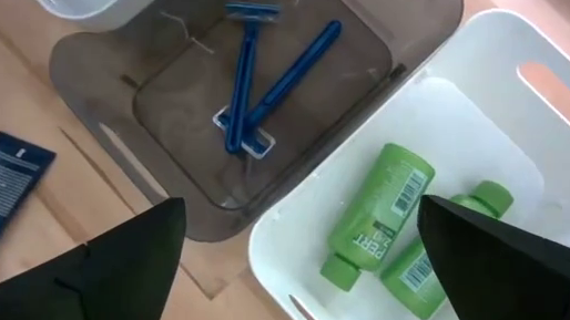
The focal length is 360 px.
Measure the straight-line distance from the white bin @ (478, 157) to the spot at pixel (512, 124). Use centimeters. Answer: Estimated: 3.1 cm.
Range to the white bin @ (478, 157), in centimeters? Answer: It's about 26.0 cm away.
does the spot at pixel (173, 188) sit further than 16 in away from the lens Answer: No.
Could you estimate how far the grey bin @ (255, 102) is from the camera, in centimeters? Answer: The grey bin @ (255, 102) sits about 26.0 cm away.
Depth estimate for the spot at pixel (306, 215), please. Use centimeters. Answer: That's 25.2 cm.
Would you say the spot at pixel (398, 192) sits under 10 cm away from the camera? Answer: No.
